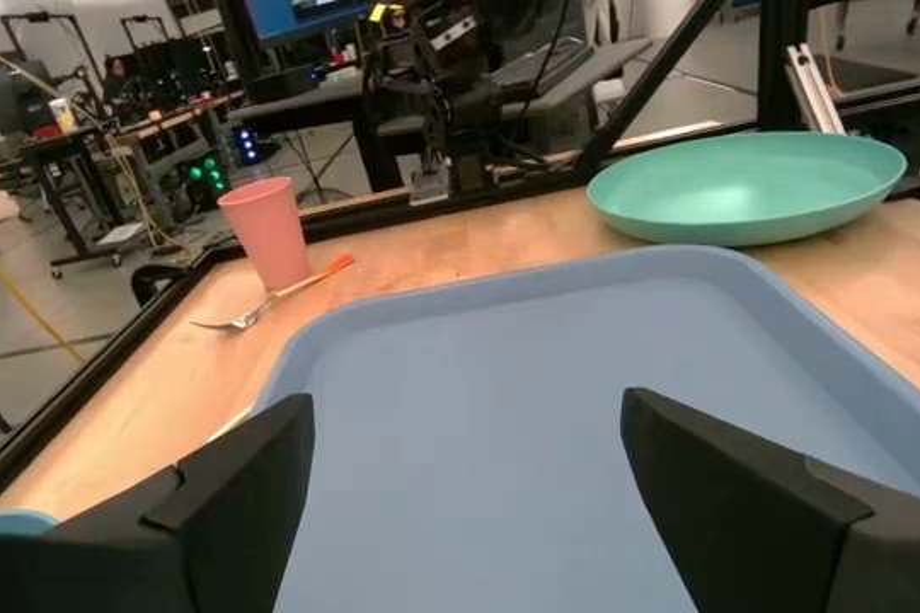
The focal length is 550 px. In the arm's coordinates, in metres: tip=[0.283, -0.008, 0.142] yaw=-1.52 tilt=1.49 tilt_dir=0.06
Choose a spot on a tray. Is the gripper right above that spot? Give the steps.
Tray: pixel (469, 418)
Going straight down, the gripper lands: below the image
Offset right in the image ≈ -0.005 m
Offset up in the image ≈ 0.195 m
Image right, in the arm's axes = (cos(yaw), sin(yaw)) = (cos(-1.52), sin(-1.52)) = (0.051, -0.999)
Image up, in the arm's axes = (-sin(yaw), cos(yaw)) = (0.999, 0.051)
Move = offset right × image right + offset up × image up = -0.005 × (0.051, -0.999) + 0.195 × (0.999, 0.051) = (0.195, 0.015) m
Target = tip + move = (0.283, -0.008) + (0.195, 0.015) = (0.478, 0.007) m
Distance to move = √(0.195² + 0.015²) = 0.196 m
Lined up (within 0.02 m)? 0.196 ≥ 0.02, so no
